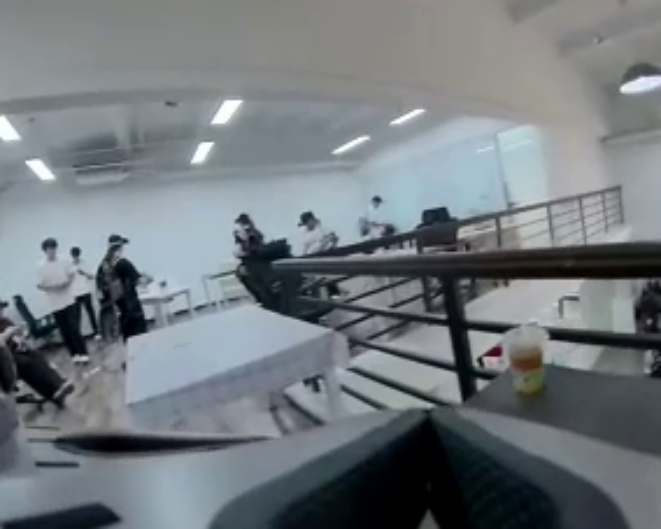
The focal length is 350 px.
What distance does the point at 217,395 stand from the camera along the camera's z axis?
4.081ft

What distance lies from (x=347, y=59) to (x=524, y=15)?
10.037ft

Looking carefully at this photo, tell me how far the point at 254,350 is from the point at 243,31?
214.4 centimetres

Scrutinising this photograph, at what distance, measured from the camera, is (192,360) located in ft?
4.857

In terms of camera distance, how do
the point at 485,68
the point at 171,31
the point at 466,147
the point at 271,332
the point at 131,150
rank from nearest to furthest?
the point at 271,332 → the point at 171,31 → the point at 485,68 → the point at 466,147 → the point at 131,150

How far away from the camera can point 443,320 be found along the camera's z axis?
3.813 feet

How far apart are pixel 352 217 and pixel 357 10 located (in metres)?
4.345

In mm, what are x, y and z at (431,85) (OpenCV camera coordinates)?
(943, -1809, 3173)

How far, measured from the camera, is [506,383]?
701 millimetres

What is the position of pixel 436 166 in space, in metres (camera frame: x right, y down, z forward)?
(1.842, -1.759, 5.951)

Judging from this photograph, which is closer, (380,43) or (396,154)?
(380,43)

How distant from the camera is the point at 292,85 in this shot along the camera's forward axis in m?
2.465

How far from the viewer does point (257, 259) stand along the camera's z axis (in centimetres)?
321.2

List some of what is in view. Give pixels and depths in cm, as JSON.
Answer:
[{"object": "cup", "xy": [527, 357], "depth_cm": 61.4}, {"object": "white table", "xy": [222, 353], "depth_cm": 149.4}]

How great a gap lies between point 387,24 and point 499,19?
2166 mm

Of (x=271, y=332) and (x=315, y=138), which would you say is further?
(x=315, y=138)

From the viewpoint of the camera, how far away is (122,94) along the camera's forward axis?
77.32 inches

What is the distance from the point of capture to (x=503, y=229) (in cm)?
397.1
